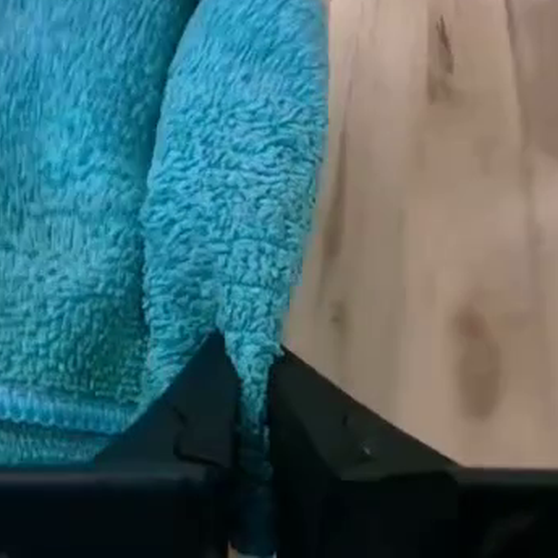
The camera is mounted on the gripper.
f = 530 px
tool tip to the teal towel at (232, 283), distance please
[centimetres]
2.0 cm
